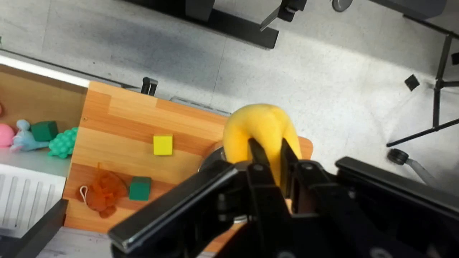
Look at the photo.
How wide is the yellow cube near (162, 144), for grasping purposes? I need it in m. No need to be exact.
0.03
Camera-to-yellow cube near (162, 144) range? I need it in m. No need to be exact.
0.41
